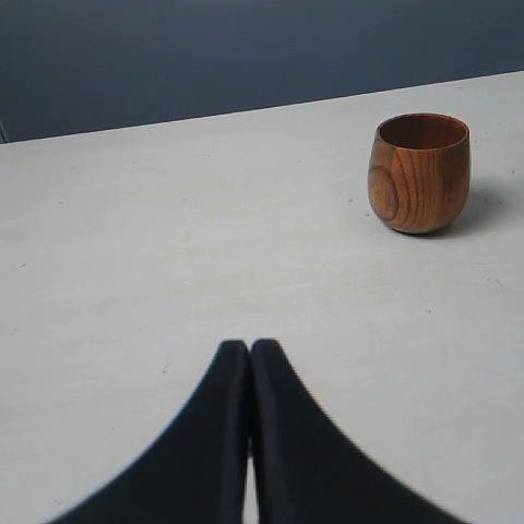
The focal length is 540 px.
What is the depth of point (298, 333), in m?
0.373
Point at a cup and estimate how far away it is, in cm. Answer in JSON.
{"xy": [419, 174], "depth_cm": 41.3}
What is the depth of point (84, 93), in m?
0.936
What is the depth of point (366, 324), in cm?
37.3
